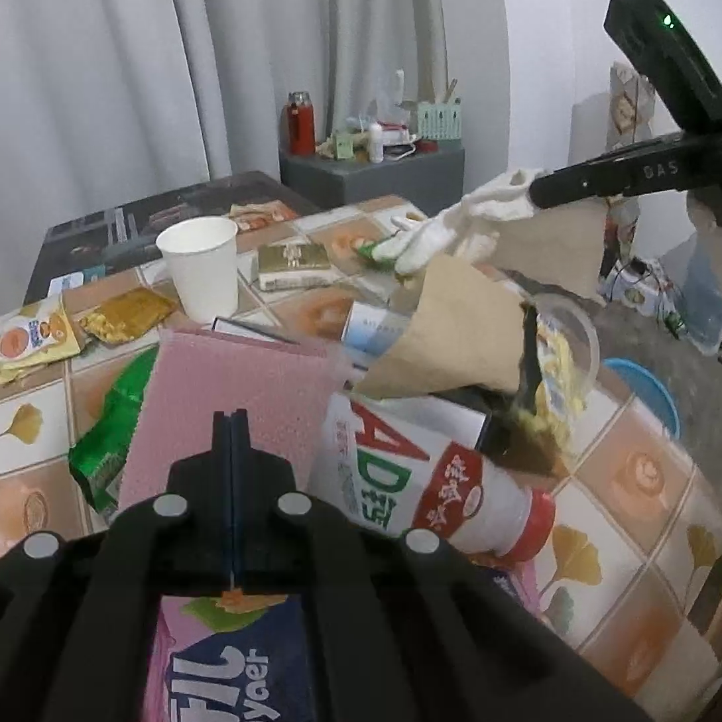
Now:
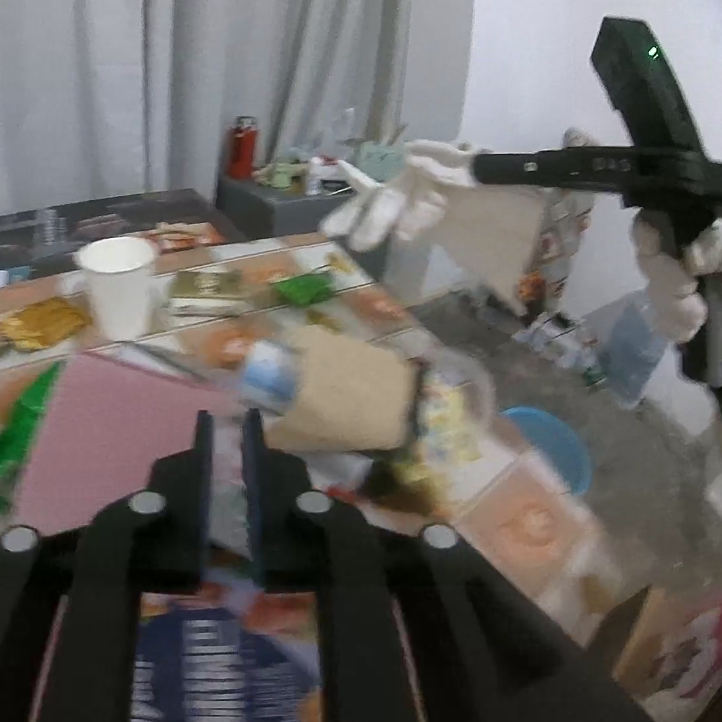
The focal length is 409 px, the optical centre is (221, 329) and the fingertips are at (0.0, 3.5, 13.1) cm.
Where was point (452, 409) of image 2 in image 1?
[560, 356]
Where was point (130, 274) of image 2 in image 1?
[214, 252]
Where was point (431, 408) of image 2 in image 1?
[541, 355]
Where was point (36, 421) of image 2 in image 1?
[130, 411]
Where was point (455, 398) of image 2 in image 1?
[561, 344]
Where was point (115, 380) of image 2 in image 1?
[213, 359]
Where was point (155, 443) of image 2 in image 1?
[261, 418]
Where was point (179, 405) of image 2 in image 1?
[284, 375]
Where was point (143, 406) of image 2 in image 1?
[245, 381]
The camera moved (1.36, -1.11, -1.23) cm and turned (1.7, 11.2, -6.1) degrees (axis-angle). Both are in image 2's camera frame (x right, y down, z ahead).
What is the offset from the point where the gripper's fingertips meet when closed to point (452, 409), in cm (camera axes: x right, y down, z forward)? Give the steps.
Match in image 1: (560, 356)
Lens distortion: too large to triangulate
Estimated depth ≈ 22.6 cm
Right of the camera ≈ 14.6 cm
Down from the camera ≈ 5.1 cm
From the fingertips = (right, down, depth) - fingertips = (14.6, 5.1, 22.6) - (0.0, 3.5, 13.1) = (14.6, 1.6, 9.5) cm
Between the fingers? no
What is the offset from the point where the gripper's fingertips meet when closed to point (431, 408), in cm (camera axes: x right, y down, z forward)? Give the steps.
Match in image 1: (541, 355)
Lens distortion: too large to triangulate
Estimated depth ≈ 21.1 cm
Right of the camera ≈ 12.1 cm
Down from the camera ≈ 4.6 cm
From the fingertips = (right, down, depth) - fingertips = (12.1, 4.6, 21.1) - (0.0, 3.5, 13.1) = (12.1, 1.1, 8.0) cm
Between the fingers? no
